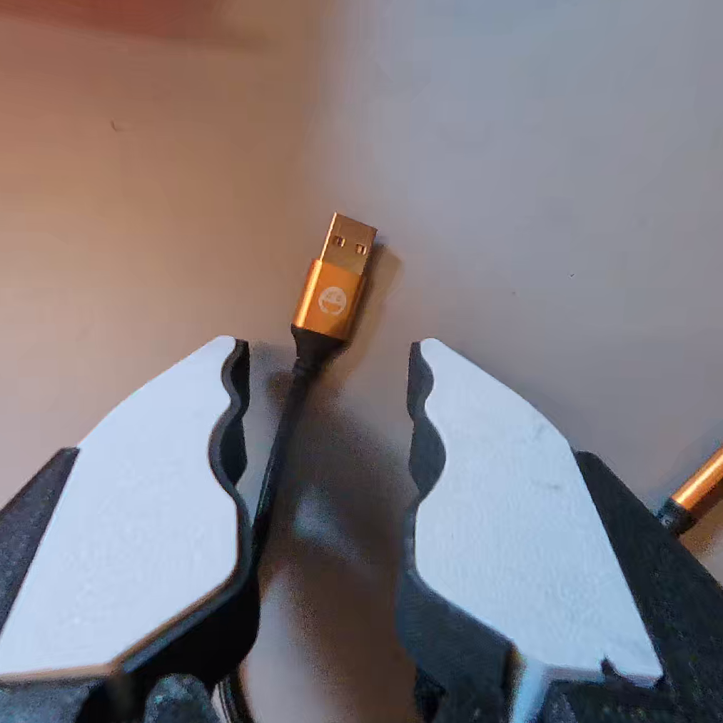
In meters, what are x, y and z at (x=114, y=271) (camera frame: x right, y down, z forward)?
(-0.067, -0.023, 0.150)

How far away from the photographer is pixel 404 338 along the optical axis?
6.11 inches

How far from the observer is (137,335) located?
5.94 inches

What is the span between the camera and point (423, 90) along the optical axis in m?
0.154

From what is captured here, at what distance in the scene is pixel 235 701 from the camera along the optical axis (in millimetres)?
153

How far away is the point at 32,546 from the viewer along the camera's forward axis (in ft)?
0.237

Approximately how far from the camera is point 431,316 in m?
0.156

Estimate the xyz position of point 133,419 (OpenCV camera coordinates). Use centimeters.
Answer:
(-4.0, 1.0, 9.7)

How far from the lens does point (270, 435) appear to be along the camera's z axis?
0.154 m

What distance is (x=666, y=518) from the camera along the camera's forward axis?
0.504 ft

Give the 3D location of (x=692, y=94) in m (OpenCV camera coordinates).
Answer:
(0.084, -0.068, 0.158)

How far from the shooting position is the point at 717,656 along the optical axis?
0.213 ft
